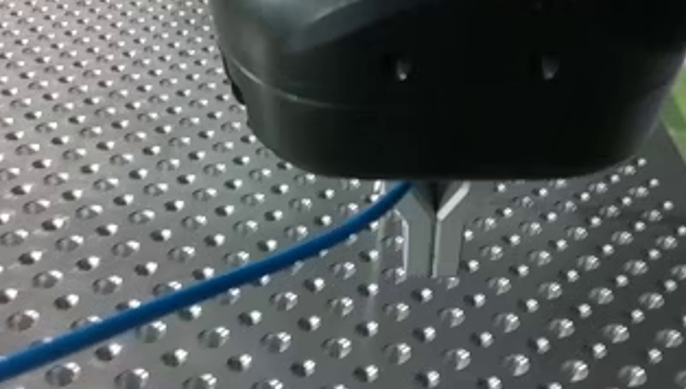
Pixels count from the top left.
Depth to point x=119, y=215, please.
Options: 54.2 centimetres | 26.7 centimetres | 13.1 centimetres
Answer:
26.7 centimetres
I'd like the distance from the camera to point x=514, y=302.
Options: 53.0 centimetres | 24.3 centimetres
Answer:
24.3 centimetres
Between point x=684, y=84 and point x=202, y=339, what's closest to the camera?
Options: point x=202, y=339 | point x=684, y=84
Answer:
point x=202, y=339
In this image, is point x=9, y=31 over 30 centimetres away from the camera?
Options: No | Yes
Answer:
Yes
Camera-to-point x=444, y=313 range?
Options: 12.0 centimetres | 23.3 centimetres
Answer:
23.3 centimetres
